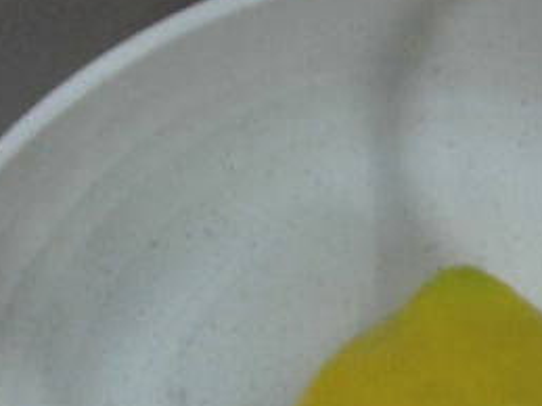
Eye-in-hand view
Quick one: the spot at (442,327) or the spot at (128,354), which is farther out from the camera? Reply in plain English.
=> Of the spot at (128,354) and the spot at (442,327), the camera is farther from the spot at (128,354).
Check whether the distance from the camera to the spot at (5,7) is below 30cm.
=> yes
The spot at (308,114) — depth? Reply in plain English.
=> The distance from the camera to the spot at (308,114) is 16.1cm.
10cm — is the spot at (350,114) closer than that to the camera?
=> no
